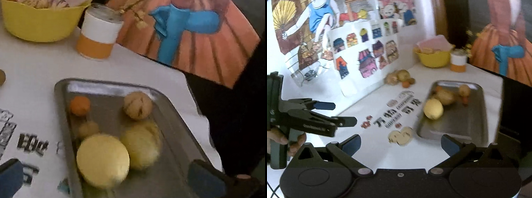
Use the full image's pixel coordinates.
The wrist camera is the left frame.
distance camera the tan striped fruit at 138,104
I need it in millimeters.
about 390 mm
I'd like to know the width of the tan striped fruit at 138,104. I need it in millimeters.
about 47 mm
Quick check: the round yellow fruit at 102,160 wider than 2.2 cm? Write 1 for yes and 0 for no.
1
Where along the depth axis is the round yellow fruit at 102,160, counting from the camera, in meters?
about 0.255 m
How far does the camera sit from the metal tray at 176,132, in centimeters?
about 40.2 cm
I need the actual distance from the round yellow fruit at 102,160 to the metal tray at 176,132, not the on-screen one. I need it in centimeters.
about 18.8 cm
